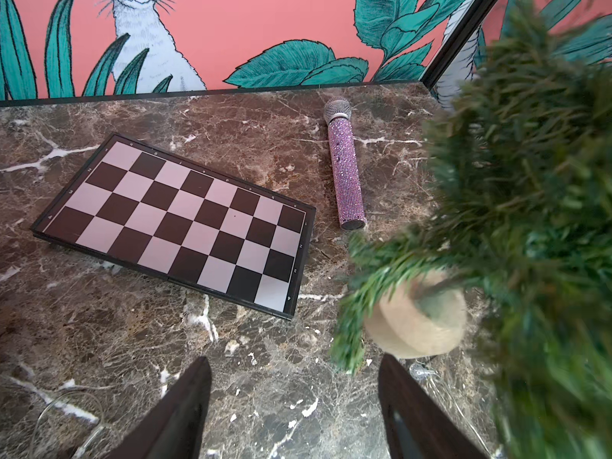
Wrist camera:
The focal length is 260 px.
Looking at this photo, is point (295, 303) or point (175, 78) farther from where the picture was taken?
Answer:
point (175, 78)
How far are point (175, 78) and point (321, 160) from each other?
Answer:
28.4 cm
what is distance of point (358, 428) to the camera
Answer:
28.1 cm
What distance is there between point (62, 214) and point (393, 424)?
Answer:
33.9 cm
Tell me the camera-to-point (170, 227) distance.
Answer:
28.5 cm
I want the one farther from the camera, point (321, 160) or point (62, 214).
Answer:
point (321, 160)
